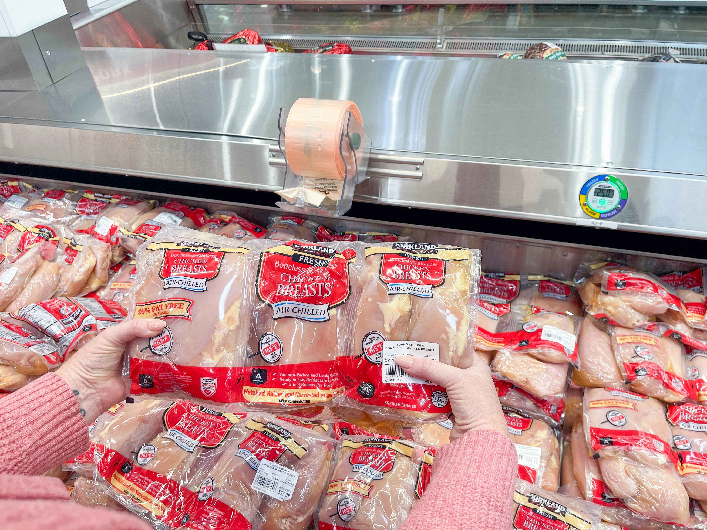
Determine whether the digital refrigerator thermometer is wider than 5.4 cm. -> yes
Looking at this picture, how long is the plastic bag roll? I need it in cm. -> around 12.0 cm
